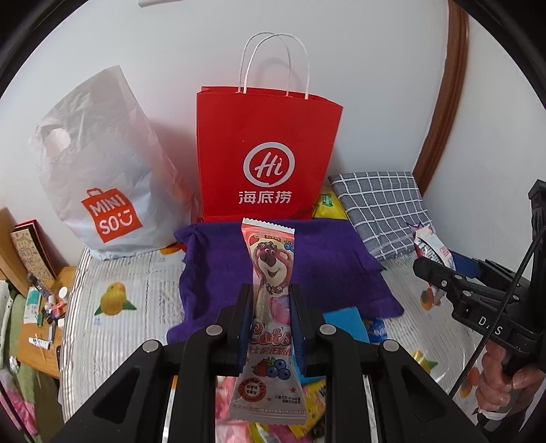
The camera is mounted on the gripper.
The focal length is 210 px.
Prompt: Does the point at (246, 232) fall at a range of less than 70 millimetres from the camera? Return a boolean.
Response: False

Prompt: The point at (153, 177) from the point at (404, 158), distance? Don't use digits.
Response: Six hundred ninety-four millimetres.

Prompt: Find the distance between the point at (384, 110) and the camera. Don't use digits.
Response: Four hundred twenty millimetres.

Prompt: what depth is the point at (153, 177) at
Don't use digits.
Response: Two hundred fifty-nine millimetres.

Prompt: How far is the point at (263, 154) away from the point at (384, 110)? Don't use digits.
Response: Three hundred ninety-three millimetres.

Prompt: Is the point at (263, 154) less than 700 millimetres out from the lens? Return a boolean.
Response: True

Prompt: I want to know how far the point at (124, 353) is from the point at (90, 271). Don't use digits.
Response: One hundred eighty-eight millimetres.

